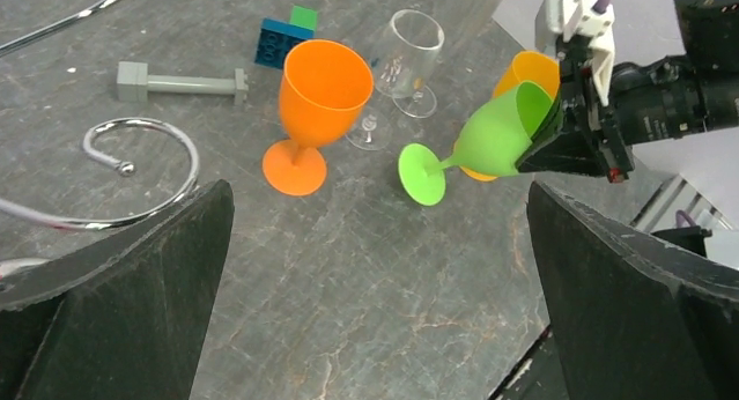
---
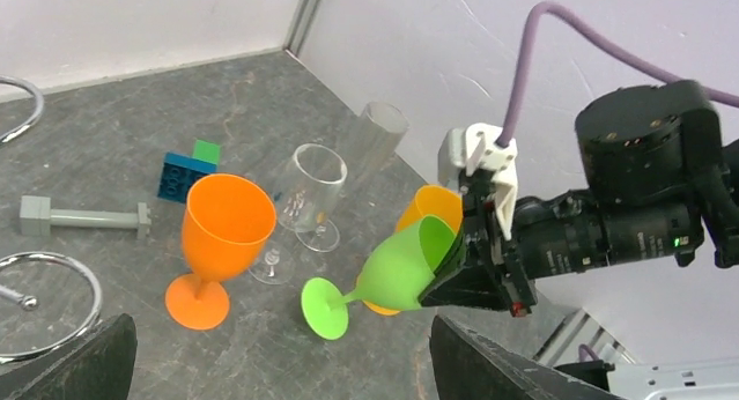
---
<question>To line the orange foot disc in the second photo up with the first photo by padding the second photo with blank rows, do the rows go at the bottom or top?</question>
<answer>bottom</answer>
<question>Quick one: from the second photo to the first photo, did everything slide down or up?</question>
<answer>up</answer>
